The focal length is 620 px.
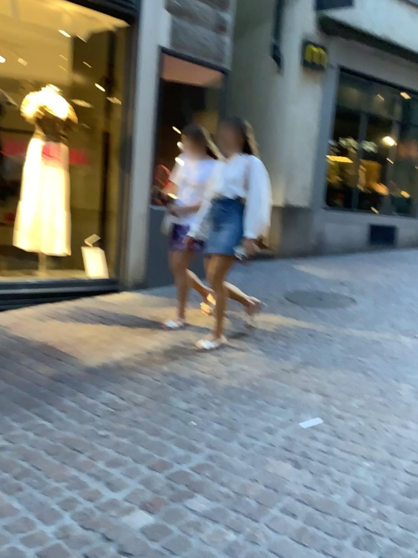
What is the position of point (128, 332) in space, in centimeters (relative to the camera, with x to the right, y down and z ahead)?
(-58, 39, 449)

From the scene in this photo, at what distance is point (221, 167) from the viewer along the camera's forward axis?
4.32 m

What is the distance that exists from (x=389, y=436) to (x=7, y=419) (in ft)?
5.97

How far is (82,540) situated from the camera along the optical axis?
6.61 feet

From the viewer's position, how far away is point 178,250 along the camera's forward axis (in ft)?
15.9

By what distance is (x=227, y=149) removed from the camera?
436 cm

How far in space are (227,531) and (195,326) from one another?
265cm

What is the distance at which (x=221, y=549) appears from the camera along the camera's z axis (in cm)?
197

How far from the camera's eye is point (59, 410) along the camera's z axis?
3096 mm

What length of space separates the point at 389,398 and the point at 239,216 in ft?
5.35

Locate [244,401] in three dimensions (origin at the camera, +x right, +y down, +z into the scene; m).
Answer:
(0.19, 0.64, 3.22)

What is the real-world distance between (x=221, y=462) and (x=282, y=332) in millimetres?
2078

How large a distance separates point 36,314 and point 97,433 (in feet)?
7.32

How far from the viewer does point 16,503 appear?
225cm

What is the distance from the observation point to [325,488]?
2355 mm

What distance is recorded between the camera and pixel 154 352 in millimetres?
4033

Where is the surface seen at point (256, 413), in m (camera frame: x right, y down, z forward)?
(0.24, 0.67, 3.08)
